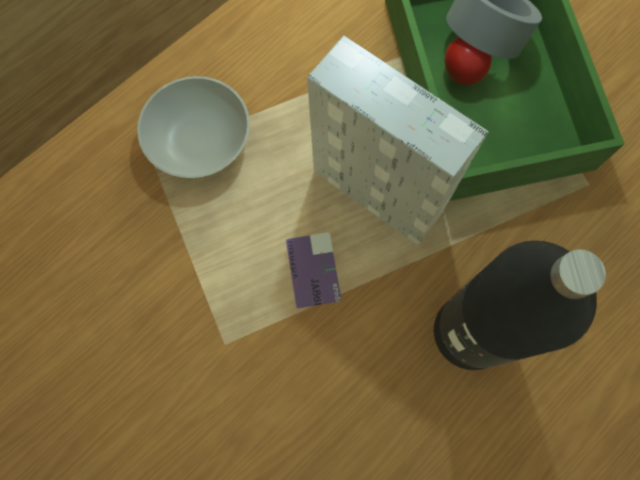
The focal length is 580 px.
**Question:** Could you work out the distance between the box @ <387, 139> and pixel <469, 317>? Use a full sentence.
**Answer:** The 3D distance between the box @ <387, 139> and pixel <469, 317> comes to 17.3 centimeters.

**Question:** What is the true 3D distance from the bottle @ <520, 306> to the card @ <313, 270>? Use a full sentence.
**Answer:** Between the bottle @ <520, 306> and the card @ <313, 270>, the distance is 31.6 centimeters.

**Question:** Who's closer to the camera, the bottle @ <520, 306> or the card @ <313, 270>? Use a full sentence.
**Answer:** In the depth comparison of the bottle @ <520, 306> and the card @ <313, 270>, the closer one is the bottle.

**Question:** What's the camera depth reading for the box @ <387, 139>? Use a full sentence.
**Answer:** The box @ <387, 139> has a depth from the camera of 52.0 centimeters.

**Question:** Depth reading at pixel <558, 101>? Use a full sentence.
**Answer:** The camera is separated from pixel <558, 101> by 74.9 centimeters.

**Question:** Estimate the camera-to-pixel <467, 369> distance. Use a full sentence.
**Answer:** The distance from the camera to pixel <467, 369> is 65.6 centimeters.

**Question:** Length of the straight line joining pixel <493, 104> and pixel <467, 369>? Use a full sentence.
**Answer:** In the real scene, pixel <493, 104> and pixel <467, 369> are separated by 34.2 centimeters, point to point.

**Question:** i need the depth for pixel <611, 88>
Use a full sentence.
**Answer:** Pixel <611, 88> has a depth from the camera of 75.7 centimeters.

